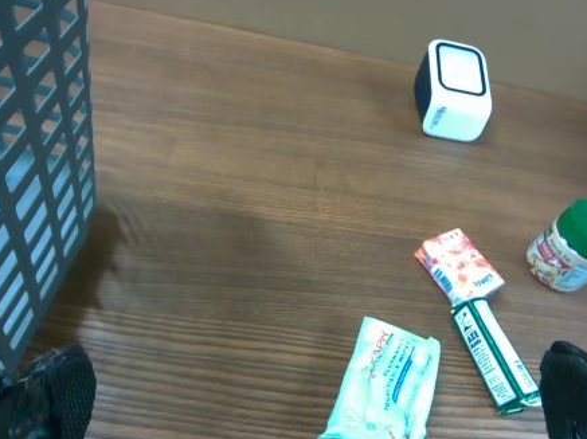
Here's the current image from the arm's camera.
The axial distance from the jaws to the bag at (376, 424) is 139 mm.
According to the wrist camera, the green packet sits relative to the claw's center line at 211 mm down.
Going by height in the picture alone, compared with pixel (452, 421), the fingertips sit higher.
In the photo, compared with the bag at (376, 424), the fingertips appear higher.
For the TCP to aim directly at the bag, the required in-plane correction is 40 mm right and 197 mm down.
